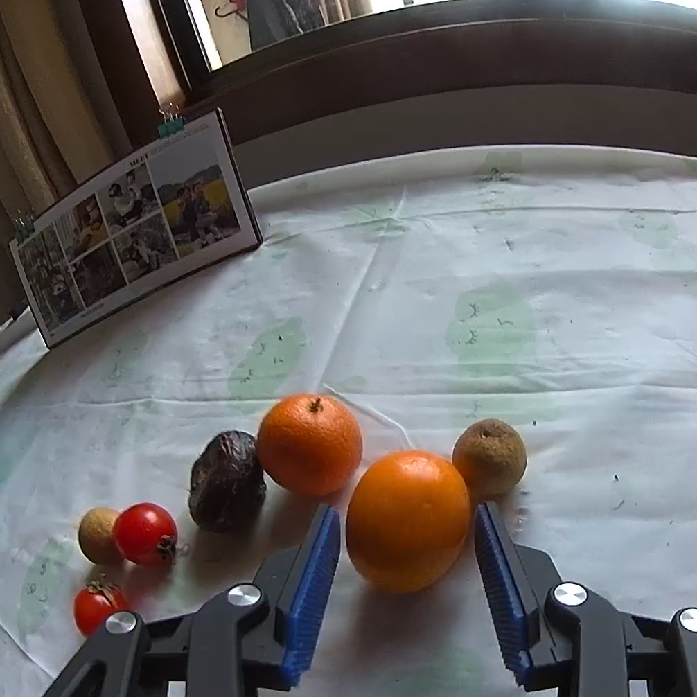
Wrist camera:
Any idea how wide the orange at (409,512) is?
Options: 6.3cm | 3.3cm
3.3cm
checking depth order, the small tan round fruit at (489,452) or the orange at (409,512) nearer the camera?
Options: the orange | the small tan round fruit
the orange
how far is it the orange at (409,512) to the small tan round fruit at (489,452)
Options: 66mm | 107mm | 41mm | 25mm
41mm
